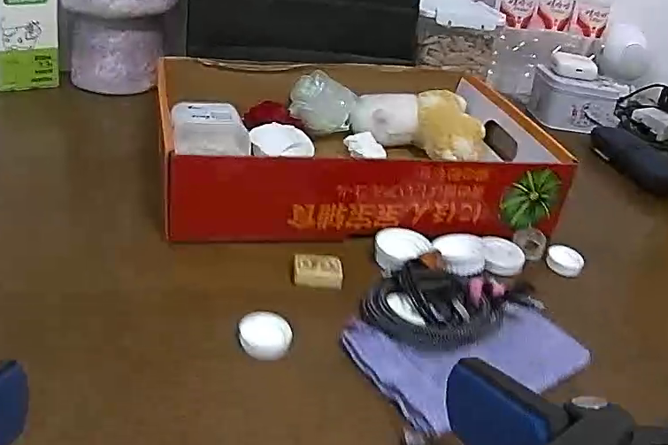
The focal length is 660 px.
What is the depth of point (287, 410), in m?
0.34
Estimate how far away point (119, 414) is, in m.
0.33
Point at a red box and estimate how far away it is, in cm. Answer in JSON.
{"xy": [360, 204], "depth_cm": 47.5}
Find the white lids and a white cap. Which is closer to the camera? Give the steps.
White lids: at (456, 249), depth ~ 45.8 cm
White cap: at (264, 337), depth ~ 37.9 cm
Depths: 37.9 < 45.8
Answer: white cap
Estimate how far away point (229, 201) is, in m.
0.46
